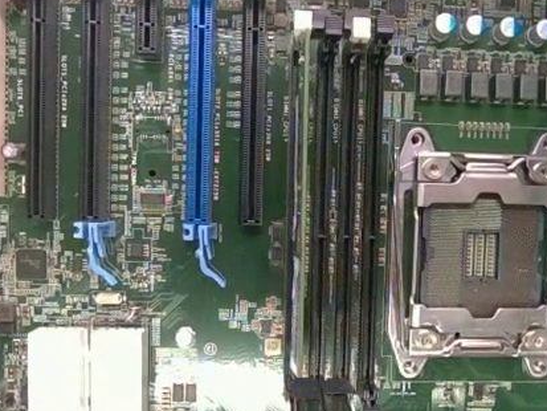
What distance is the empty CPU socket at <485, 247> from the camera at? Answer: 21.1 cm.
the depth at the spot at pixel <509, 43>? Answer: 21.4 cm.
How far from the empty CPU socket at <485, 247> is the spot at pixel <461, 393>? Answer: 6.3 cm.
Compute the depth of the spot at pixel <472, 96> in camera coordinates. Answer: 20.8 cm.
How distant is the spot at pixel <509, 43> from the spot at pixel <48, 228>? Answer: 20.3 cm.
